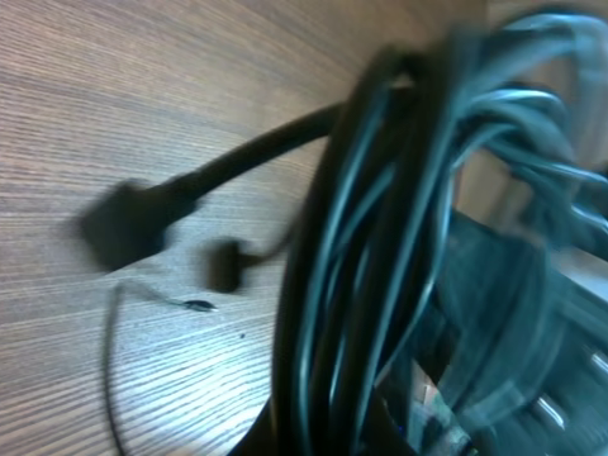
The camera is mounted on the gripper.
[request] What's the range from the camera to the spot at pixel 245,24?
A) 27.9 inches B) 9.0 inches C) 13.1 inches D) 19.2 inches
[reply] C) 13.1 inches
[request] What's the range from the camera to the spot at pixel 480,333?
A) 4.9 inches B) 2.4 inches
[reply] A) 4.9 inches
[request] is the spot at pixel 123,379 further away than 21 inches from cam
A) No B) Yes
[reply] A) No
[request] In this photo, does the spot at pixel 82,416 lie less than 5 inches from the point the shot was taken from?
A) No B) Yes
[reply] A) No
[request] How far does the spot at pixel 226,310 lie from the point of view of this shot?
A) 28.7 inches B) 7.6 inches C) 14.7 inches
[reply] C) 14.7 inches
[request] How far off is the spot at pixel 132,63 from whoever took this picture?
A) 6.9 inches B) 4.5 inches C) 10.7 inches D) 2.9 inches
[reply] C) 10.7 inches
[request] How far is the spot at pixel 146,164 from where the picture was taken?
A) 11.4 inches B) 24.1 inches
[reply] A) 11.4 inches
